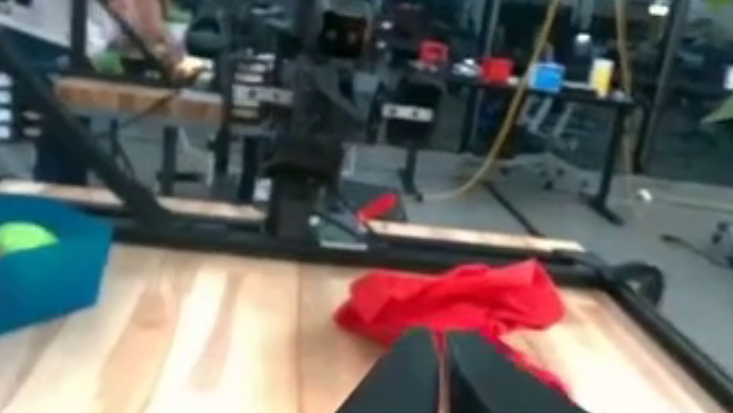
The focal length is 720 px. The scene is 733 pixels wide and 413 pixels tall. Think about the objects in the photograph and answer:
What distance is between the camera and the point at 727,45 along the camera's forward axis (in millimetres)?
4577

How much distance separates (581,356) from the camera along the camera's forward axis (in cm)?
63.7

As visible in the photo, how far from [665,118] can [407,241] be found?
4389mm

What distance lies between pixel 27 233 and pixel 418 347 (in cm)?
58.5

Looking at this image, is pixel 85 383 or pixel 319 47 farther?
pixel 319 47

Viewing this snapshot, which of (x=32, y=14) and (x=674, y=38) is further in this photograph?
(x=674, y=38)

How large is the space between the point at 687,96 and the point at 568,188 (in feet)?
3.18

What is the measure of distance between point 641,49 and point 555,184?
1018 mm

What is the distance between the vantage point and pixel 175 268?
70.8 centimetres

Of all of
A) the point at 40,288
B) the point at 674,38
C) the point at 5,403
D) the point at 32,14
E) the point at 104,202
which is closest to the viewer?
the point at 5,403

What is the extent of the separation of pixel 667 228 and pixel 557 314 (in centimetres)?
410.3

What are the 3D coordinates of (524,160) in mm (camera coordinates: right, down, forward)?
(1060, -308, 4811)

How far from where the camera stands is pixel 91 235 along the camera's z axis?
59.1 centimetres

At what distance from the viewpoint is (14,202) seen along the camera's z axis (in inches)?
25.48

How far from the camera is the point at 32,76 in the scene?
0.71 metres

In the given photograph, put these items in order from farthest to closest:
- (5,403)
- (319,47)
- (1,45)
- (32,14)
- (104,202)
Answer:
(32,14) > (104,202) > (1,45) > (319,47) > (5,403)

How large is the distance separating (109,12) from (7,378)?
62.35 inches

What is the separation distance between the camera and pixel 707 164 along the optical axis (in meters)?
4.82

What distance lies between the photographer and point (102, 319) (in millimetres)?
585

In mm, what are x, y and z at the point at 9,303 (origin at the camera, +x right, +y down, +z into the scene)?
(-264, 72, 538)

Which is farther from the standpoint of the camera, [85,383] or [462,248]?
[462,248]

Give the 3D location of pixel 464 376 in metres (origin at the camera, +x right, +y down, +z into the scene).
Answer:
(0.012, 0.021, 0.087)

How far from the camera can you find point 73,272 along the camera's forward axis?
57.9cm
